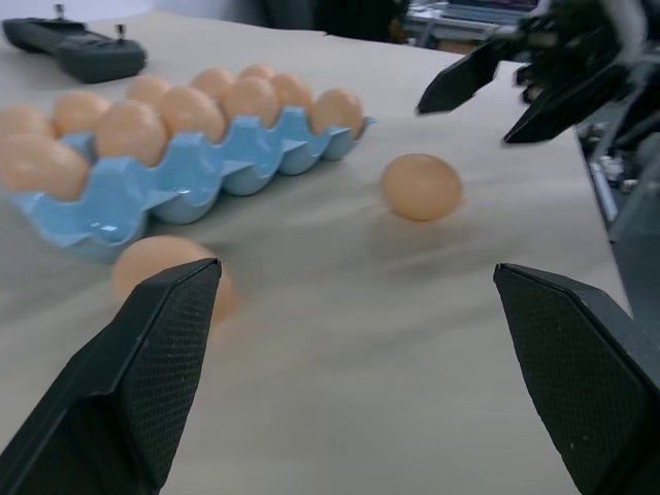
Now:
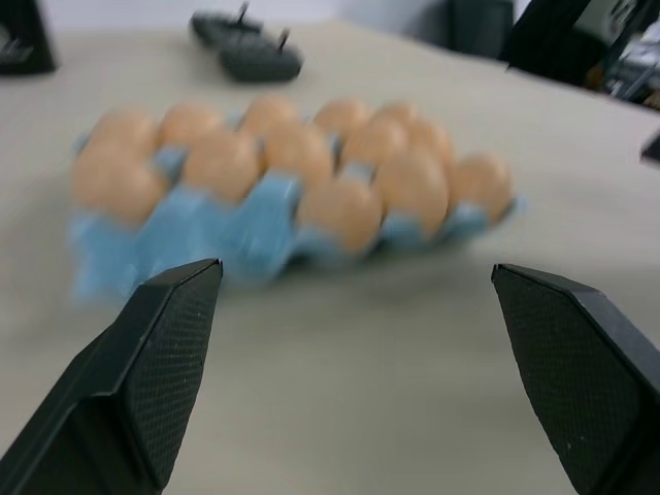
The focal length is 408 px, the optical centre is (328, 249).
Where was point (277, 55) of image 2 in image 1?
[120, 45]
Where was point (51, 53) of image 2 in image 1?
out of view
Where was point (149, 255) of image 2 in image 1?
[99, 215]
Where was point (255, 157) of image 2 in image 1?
[158, 122]
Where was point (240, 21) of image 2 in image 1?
[61, 22]
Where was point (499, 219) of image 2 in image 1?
[360, 134]
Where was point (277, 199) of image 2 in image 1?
[192, 150]
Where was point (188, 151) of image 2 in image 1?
[91, 131]
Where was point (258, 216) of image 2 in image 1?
[179, 166]
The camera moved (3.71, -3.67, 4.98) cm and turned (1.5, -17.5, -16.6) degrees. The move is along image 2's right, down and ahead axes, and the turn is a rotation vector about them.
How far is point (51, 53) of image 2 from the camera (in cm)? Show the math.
Match in image 1: out of view, so can't triangulate
Estimated depth ≈ 40.3 cm
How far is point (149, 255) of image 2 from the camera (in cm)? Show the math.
Match in image 1: (99, 215)
Lens distortion: small
Without the rotation = (99, 215) rotated by (-1.5, 17.5, 16.6) degrees = (257, 188)
Parallax in x = 257 - 149 = 108 px
Pixels from centre = 257 - 328 = -71 px
Depth = (focal length * move right - pixels from centre * move ahead) / parallax = (408 * 3.71 - (-71) * 4.98) / 108 = (1513.68 - (-353.58)) / 108 = 1867.26 / 108 = 17.3 cm
